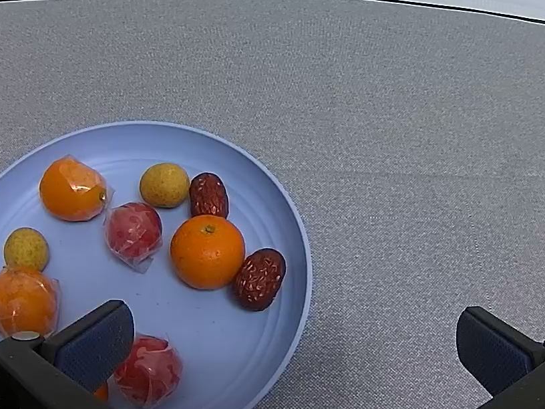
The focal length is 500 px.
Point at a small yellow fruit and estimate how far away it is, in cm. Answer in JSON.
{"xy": [164, 184], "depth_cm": 27.1}
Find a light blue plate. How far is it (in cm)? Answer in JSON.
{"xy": [234, 353], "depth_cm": 23.2}
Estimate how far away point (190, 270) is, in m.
0.241
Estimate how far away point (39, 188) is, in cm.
26.1
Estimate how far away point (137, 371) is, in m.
0.198
